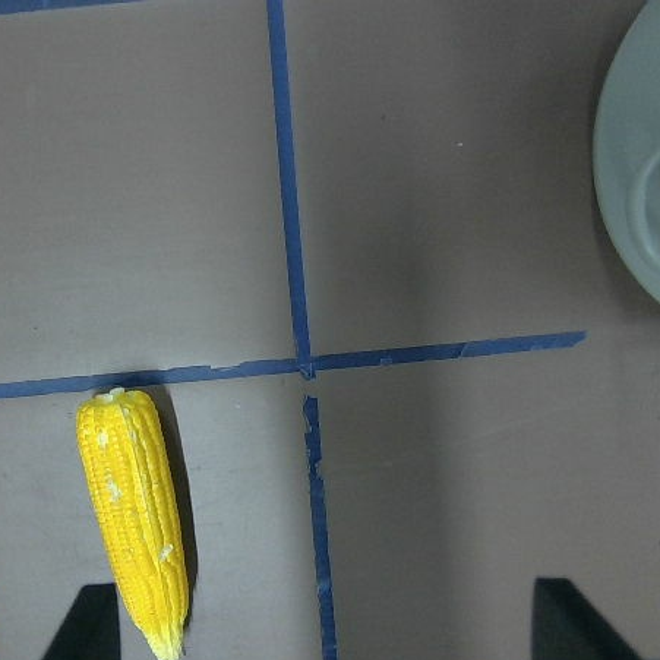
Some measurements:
| lateral move to align with the corn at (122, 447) | Left by 102 millimeters |
| the corn forward separation from fingertips along the approach axis | 246 millimeters |
